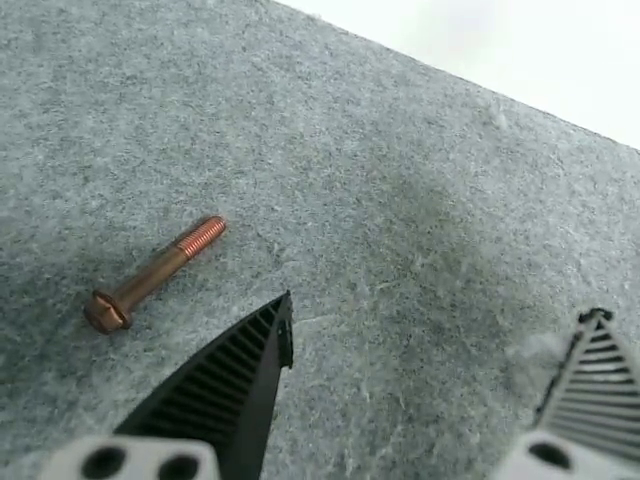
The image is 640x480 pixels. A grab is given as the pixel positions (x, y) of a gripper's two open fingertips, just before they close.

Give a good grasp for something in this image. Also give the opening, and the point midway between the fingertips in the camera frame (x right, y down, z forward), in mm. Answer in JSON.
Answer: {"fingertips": [[120, 246], [202, 293]], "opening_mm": 42, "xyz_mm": [-72, 14, 205]}

